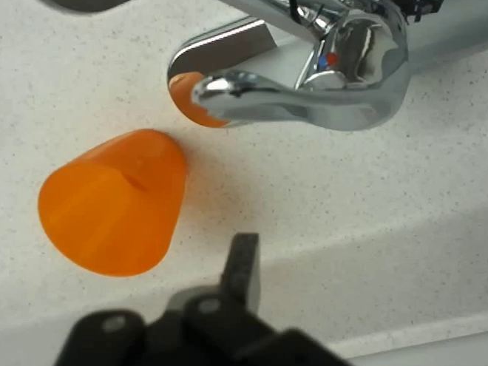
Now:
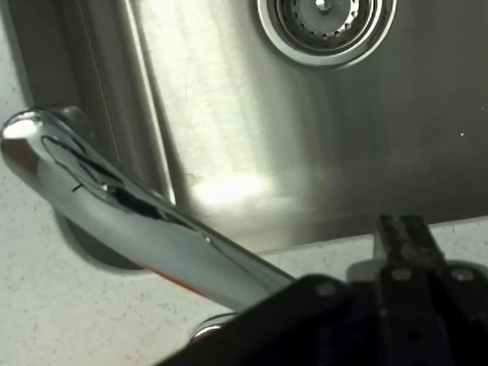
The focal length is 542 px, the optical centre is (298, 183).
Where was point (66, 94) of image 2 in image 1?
out of view
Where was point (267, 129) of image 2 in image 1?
out of view
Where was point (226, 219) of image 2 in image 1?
out of view
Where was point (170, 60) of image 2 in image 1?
out of view
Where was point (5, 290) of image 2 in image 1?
out of view
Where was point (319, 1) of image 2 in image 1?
out of view
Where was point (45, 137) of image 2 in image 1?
out of view
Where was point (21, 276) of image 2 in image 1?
out of view
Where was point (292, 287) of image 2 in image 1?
on the gripper
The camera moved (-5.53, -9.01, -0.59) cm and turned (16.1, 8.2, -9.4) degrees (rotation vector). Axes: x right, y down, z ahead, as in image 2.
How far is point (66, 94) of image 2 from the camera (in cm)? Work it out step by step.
Match in image 1: out of view, so can't triangulate
Depth by eye ≈ 37.9 cm
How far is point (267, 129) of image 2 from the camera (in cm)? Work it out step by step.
Match in image 1: out of view, so can't triangulate
Depth by eye ≈ 46.8 cm
